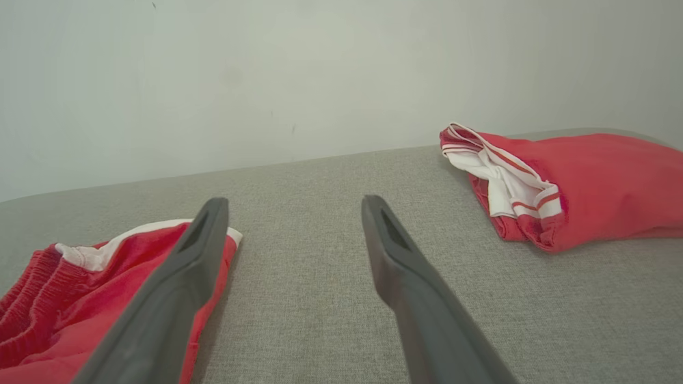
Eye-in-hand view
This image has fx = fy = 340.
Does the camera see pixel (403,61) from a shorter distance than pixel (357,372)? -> No
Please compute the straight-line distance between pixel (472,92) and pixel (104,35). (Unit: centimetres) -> Around 65.1 cm
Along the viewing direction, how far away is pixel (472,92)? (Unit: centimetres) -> Around 59.6 cm
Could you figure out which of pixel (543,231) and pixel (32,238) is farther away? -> Pixel (32,238)
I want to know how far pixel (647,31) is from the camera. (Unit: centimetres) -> Around 54.9 cm
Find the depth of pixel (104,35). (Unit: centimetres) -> Around 54.9 cm
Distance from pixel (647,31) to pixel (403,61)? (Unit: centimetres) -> Around 37.6 cm
